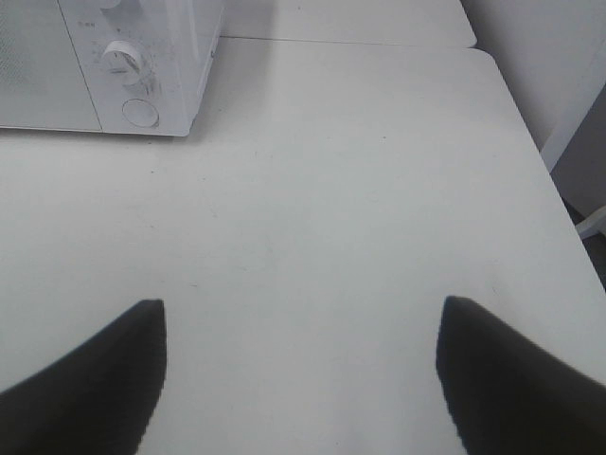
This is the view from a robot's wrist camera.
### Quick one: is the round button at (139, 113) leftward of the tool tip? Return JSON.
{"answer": true}

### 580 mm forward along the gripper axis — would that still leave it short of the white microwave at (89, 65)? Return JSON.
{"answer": false}

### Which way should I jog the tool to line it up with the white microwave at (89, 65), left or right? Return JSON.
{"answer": "left"}

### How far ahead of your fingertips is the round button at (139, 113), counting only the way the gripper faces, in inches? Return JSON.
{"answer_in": 15.9}

